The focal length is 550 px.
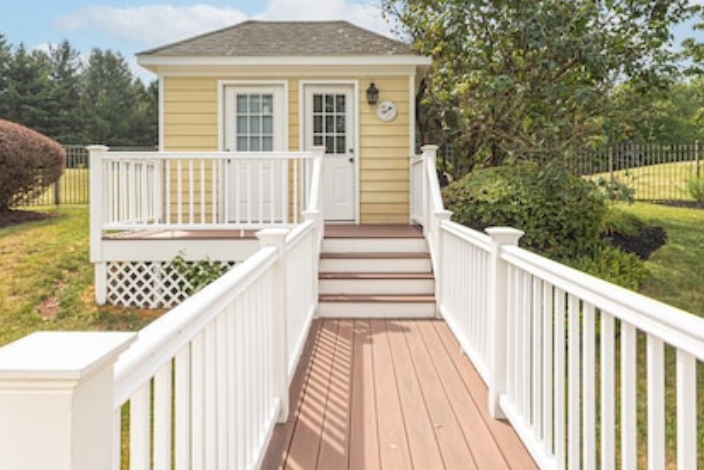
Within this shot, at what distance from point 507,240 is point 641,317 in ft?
5.12

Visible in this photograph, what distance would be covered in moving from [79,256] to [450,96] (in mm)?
6108

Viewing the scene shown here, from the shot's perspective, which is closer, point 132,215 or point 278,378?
point 278,378

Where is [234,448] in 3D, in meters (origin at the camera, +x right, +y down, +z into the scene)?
(-0.45, 0.81, 2.22)

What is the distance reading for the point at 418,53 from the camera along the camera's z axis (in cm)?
837

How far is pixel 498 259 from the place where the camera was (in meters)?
3.24

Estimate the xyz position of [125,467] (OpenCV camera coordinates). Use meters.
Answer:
(-1.43, 1.46, 3.70)

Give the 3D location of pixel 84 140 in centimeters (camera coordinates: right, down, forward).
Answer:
(-1738, -624, 3606)

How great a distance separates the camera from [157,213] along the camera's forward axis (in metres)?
7.11

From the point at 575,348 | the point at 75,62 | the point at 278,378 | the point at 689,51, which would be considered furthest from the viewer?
the point at 75,62

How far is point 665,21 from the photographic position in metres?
8.57

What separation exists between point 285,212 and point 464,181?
2.46 meters

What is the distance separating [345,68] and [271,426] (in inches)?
245

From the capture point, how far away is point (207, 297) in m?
1.80

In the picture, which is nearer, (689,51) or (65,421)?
(65,421)

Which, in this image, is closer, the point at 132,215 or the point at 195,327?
the point at 195,327

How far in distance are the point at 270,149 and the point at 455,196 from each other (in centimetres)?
308

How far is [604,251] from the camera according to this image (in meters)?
6.68

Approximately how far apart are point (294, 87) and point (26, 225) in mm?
5392

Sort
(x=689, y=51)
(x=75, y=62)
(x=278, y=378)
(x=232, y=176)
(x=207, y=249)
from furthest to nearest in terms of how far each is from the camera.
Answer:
(x=75, y=62)
(x=689, y=51)
(x=232, y=176)
(x=207, y=249)
(x=278, y=378)

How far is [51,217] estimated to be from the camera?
10739 millimetres

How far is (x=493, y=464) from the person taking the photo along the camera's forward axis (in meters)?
2.82

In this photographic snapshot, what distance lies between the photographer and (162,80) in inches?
327
